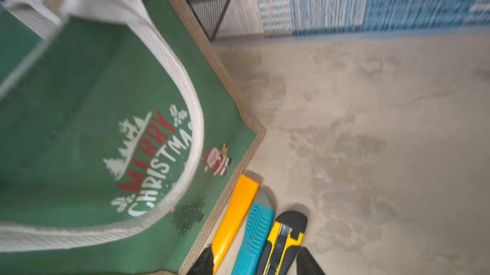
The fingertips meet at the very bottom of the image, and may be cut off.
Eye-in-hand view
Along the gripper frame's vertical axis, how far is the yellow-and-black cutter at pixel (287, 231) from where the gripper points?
8.8 centimetres down
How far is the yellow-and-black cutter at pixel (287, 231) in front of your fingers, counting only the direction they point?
roughly 10.0 centimetres
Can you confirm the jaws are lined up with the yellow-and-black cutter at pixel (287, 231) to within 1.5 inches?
no
